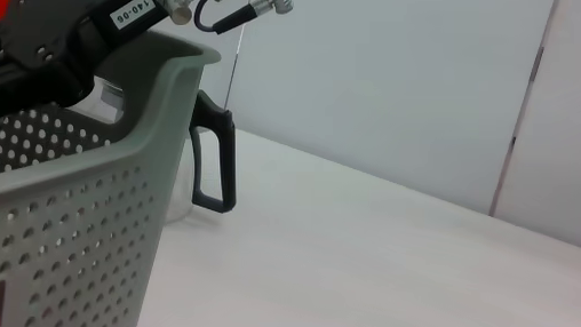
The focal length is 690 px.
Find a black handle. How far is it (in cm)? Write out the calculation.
Pixel: (209, 116)
Edges: (212, 100), (214, 210)
Span in the image = sqrt((214 - 212)^2 + (210 - 100)^2) = 110 px
True span ≈ 10.1 cm
Distance = focal length * true span / span in the image = 690 * 10.1 / 110 = 63.4 cm
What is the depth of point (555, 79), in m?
0.848
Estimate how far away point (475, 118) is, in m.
0.889
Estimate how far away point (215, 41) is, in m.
0.954
